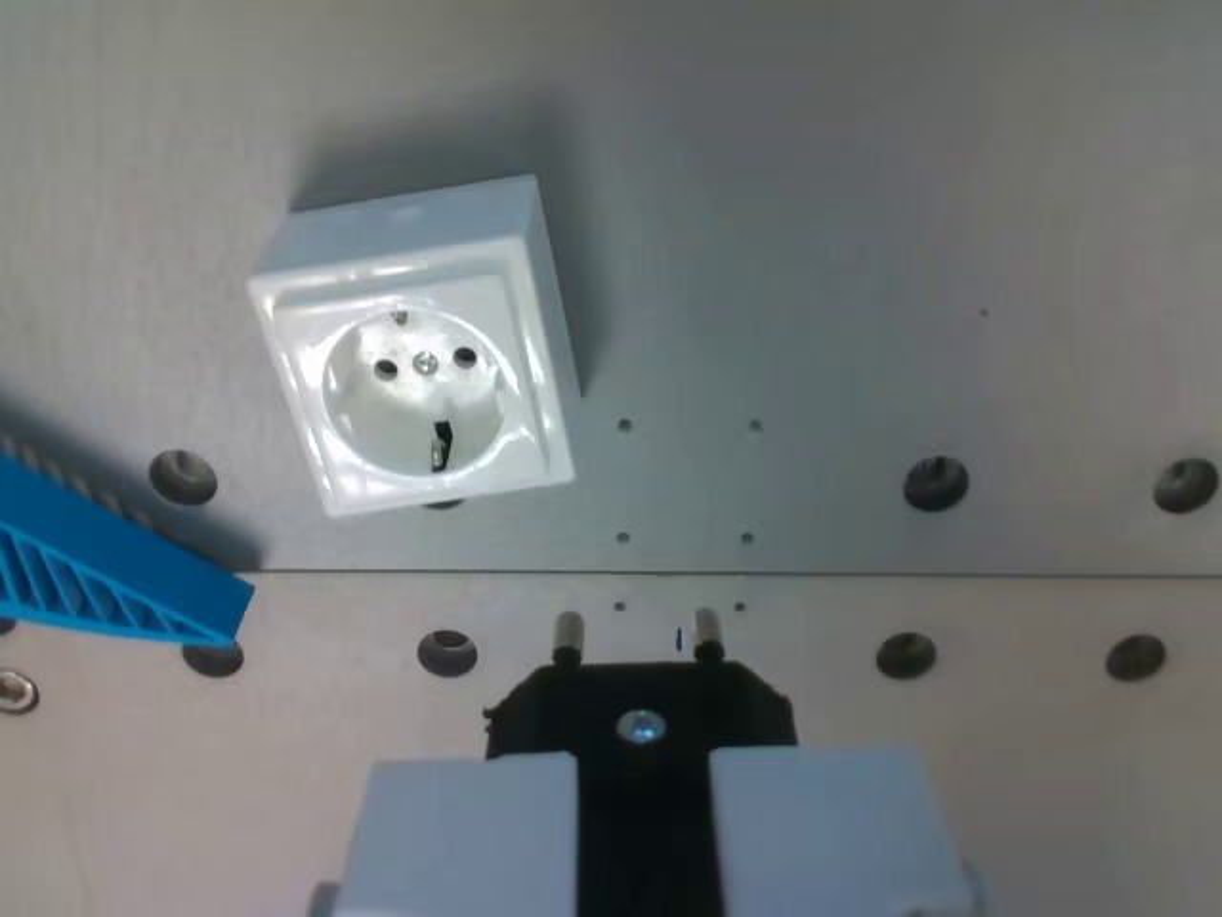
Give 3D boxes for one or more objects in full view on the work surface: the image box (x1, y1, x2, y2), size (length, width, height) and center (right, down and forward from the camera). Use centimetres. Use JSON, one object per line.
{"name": "white power socket", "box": [248, 176, 579, 516], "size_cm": [6.3, 6.2, 5.2], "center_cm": [-4.2, -3.0, 27.9]}

